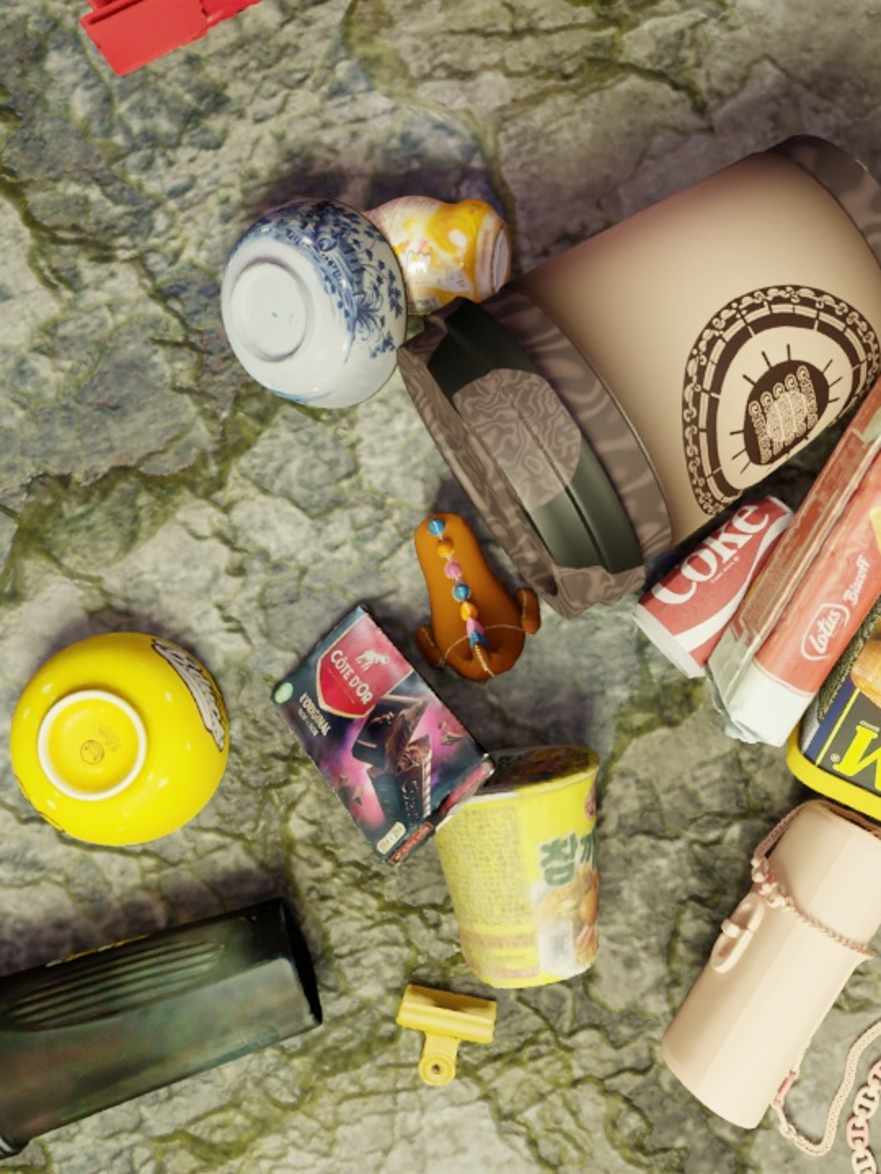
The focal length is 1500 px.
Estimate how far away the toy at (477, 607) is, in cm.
78.0
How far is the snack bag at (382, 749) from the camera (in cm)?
77.3
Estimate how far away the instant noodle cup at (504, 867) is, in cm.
77.9
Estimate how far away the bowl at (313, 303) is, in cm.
78.8
